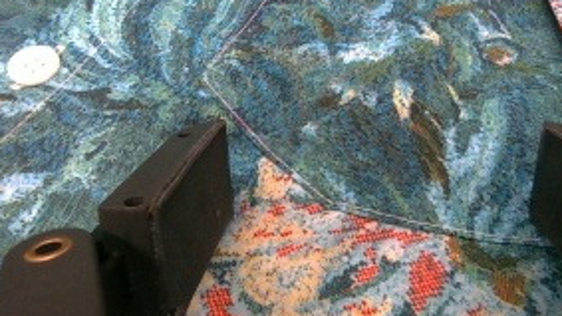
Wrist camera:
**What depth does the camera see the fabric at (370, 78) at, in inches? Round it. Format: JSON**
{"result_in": 6}

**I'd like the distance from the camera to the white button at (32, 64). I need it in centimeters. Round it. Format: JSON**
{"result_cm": 15}

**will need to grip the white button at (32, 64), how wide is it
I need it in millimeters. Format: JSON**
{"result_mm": 19}

